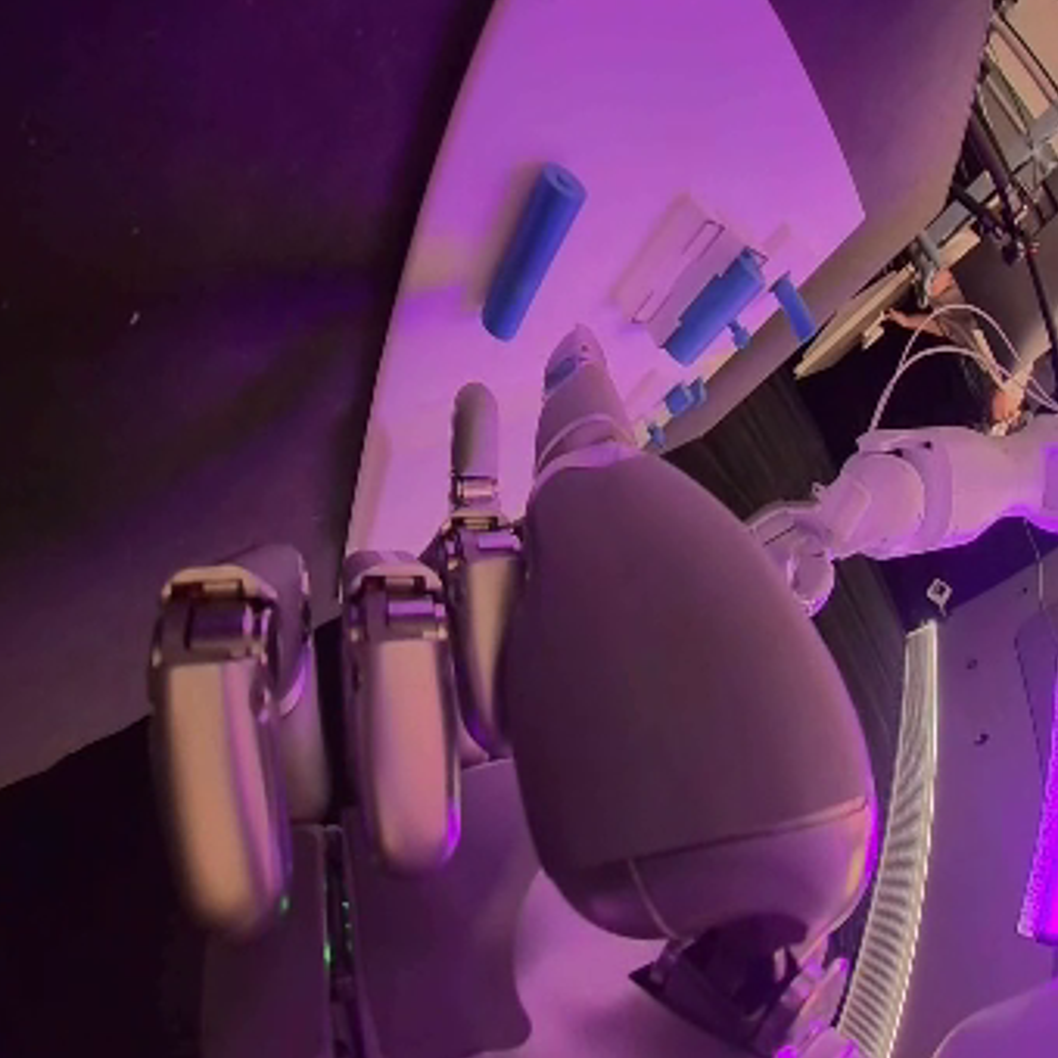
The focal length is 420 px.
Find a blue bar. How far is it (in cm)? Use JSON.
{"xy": [558, 197], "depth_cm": 10.2}
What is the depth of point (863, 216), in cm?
28.0
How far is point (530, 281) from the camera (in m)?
0.122
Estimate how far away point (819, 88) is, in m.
0.126
